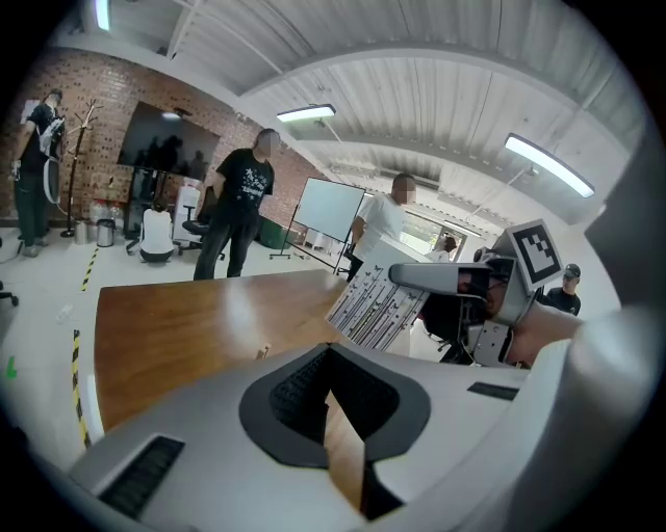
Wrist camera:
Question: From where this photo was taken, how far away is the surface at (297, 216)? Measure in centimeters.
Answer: 276.4 centimeters

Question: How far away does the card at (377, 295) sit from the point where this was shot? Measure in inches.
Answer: 6.8 inches

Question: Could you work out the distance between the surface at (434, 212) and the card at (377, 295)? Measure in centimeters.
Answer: 573.9 centimeters

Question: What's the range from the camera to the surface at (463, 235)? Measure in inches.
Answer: 163.9 inches

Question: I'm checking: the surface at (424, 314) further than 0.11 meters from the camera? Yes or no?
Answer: yes

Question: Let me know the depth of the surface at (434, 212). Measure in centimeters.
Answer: 450.0 centimeters

